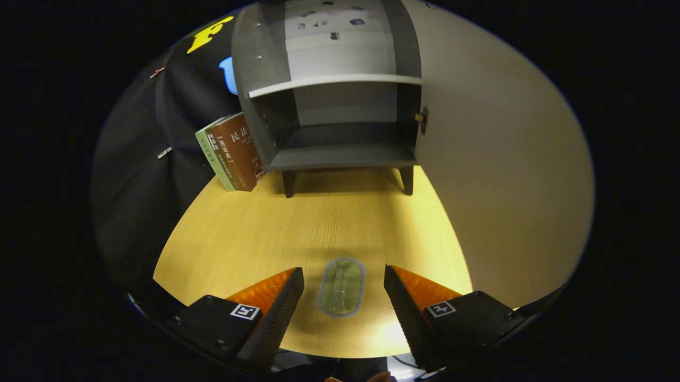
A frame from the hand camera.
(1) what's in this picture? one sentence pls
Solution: A fisheye view of a two-jawed gripper over a light wooden table, with a small oval green item between the jaws, a grey open cabinet on legs behind it, and brown and green books to the left.
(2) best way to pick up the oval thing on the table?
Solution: Pinch gently across its narrow sides.
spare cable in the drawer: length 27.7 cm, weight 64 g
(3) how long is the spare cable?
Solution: The spare cable is 27.7 cm long.
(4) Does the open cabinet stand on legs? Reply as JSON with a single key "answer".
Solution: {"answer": "yes"}
(5) Any idea how far the grey cabinet near (x=340, y=106) is from the wooden table near (x=297, y=223)? No need to be exact. Tell me briefly.
Solution: Close to 19 inches.
